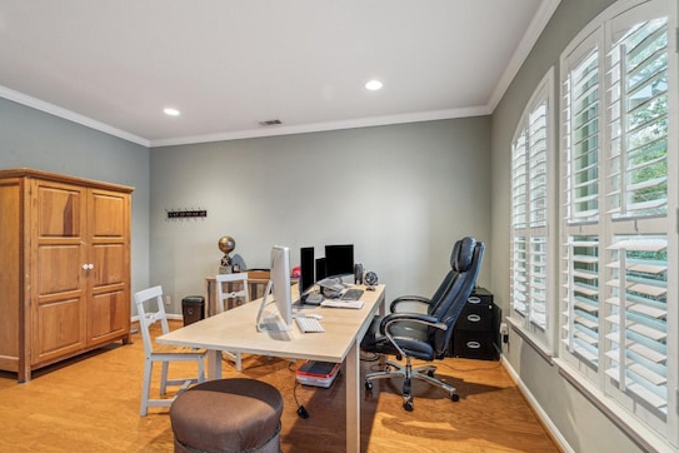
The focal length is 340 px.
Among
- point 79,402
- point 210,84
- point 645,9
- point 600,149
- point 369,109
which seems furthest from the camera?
point 369,109

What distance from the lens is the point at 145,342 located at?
233 centimetres

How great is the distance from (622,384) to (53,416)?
11.2 ft

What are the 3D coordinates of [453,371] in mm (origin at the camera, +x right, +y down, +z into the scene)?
(1079, 1382, 3208)

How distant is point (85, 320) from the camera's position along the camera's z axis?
338 cm

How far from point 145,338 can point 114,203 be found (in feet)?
7.08

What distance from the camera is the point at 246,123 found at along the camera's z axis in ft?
14.4

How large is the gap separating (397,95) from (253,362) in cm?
317

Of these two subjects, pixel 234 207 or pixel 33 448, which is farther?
pixel 234 207

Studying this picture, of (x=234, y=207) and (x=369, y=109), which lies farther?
(x=234, y=207)

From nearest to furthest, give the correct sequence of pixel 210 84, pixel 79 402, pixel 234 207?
pixel 79 402
pixel 210 84
pixel 234 207

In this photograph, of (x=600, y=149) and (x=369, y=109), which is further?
(x=369, y=109)

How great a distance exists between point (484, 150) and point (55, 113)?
16.3 ft

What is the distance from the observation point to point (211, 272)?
4830 mm

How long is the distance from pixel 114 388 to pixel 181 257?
7.98ft

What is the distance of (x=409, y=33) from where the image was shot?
2520 mm

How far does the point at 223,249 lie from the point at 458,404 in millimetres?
3390

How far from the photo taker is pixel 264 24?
2358mm

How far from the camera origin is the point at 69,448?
6.32ft

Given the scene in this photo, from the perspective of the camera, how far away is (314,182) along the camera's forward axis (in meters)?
4.52

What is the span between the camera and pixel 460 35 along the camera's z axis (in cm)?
258

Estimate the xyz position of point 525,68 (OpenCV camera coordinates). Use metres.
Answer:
(1.48, -1.26, 2.78)

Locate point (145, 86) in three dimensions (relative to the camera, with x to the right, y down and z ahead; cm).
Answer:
(-192, -138, 328)
